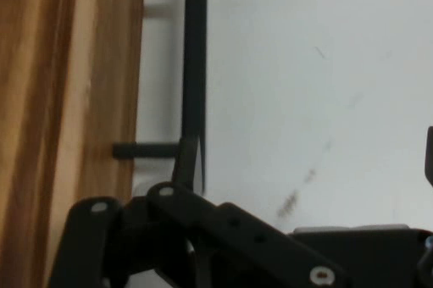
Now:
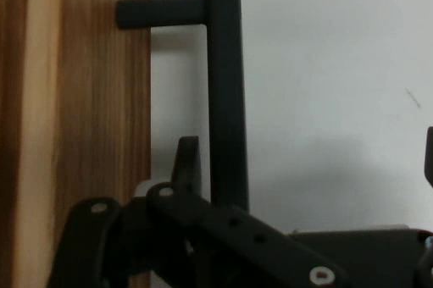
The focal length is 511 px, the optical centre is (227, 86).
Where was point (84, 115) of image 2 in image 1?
[108, 15]
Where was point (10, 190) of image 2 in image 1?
[69, 34]
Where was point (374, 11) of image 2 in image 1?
out of view
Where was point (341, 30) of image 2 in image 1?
[274, 7]
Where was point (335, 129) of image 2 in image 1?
[265, 69]
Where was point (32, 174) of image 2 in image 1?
[82, 29]
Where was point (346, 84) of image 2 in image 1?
[275, 41]
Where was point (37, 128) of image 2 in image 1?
[85, 6]
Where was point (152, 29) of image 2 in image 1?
[143, 0]
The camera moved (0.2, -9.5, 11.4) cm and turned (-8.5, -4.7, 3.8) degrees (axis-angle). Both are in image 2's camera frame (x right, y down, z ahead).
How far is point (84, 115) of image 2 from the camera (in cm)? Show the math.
Same point in image 1: (108, 15)
Lens distortion: small
Corrected for the turn = (108, 15) rotated by (8.5, 4.7, -3.8) degrees = (142, -56)
Parallax in y = -56 − 115 = -171 px
Pixels from centre = -56 − 86 = -142 px
Depth = (focal length × move down − pixels from centre × move ahead) / parallax = (511 × (-9.5) − (-142) × 11.4) / (-171) = (-4854.5 − (-1618.8)) / (-171) = -3235.7 / (-171) = 18.9 cm
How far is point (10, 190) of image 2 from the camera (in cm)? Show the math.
Same point in image 1: (69, 34)
Lens distortion: small
Corrected for the turn = (69, 34) rotated by (8.5, 4.7, -3.8) degrees = (105, -33)
Parallax in y = -33 − 190 = -223 px
Pixels from centre = -33 − 86 = -119 px
Depth = (focal length × move down − pixels from centre × move ahead) / parallax = (511 × (-9.5) − (-119) × 11.4) / (-223) = (-4854.5 − (-1356.6)) / (-223) = -3497.9 / (-223) = 15.7 cm
